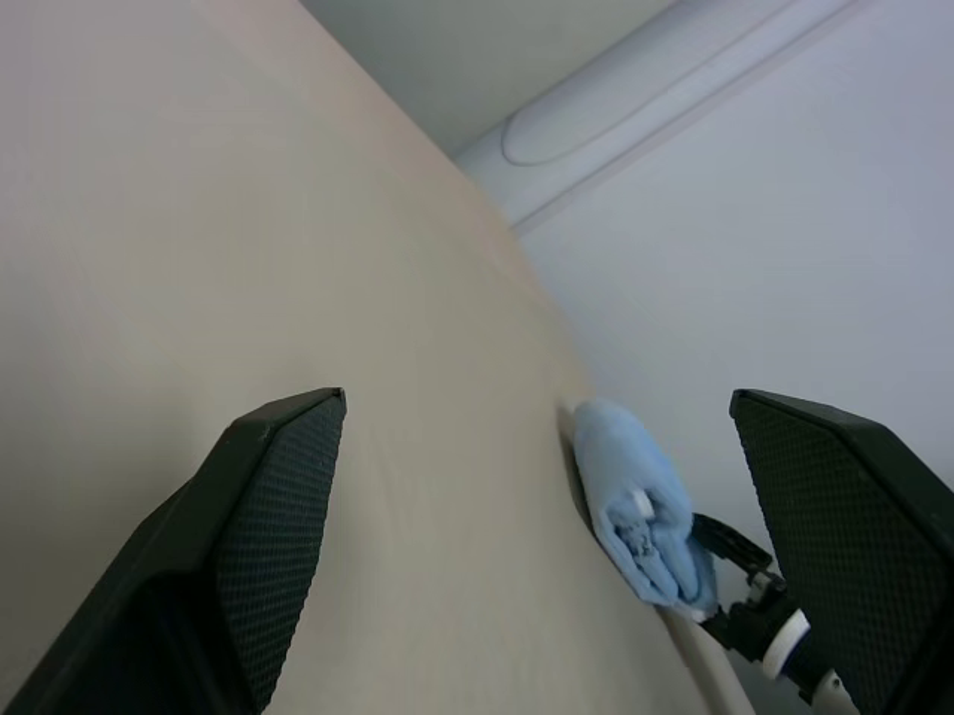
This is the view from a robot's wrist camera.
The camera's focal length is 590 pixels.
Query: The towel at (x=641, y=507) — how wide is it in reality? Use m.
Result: About 0.075 meters
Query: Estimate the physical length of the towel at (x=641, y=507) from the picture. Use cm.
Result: About 17.6 centimeters
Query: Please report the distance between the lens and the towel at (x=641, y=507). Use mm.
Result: About 430 millimeters
